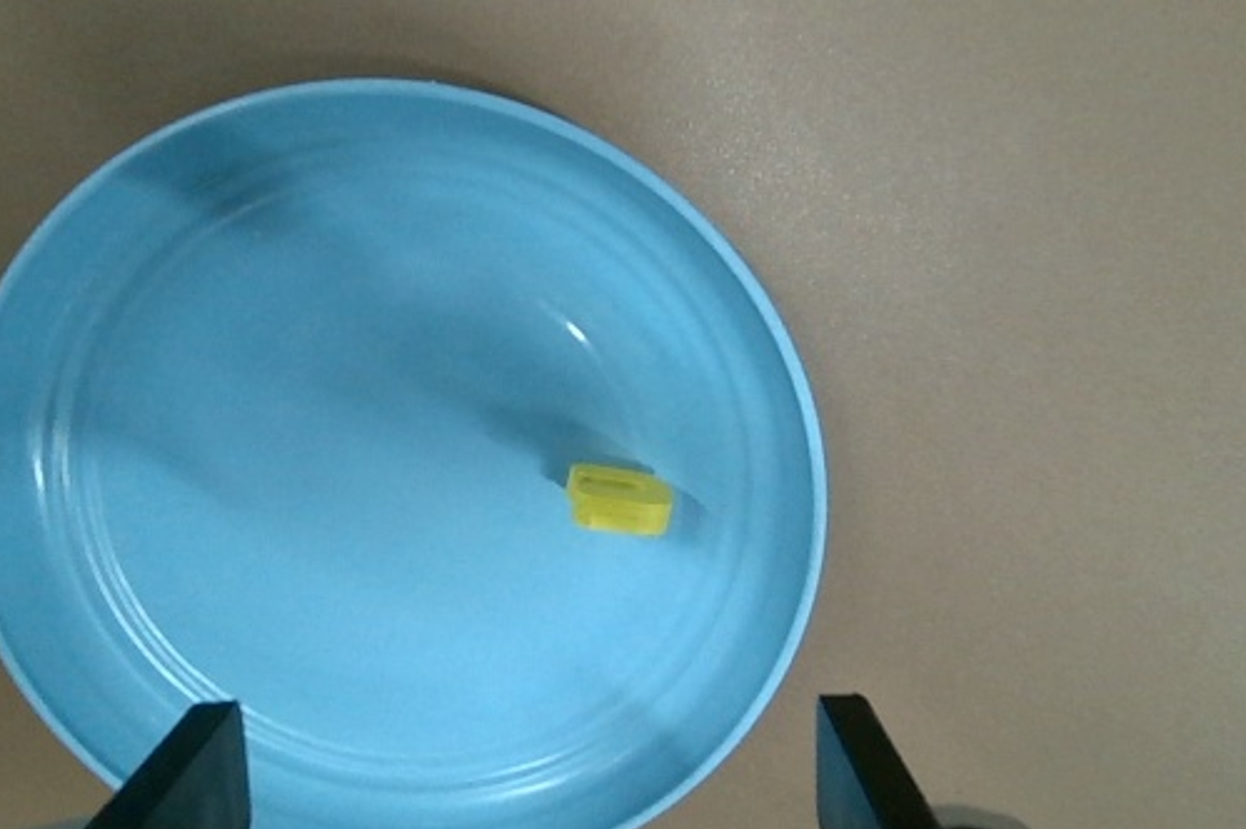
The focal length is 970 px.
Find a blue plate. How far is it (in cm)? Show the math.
Position in the image: (295, 373)
Edges: (11, 270), (771, 691)
Size in the image = √((771 - 11)² + (691 - 270)²) = 869 px
Real size ≈ 19.4 cm
Distance = focal length · real size / size in the image = 970 · 19.4 / 869 = 21.7 cm
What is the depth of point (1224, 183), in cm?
22.9
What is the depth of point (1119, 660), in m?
0.26
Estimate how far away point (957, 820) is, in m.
0.27
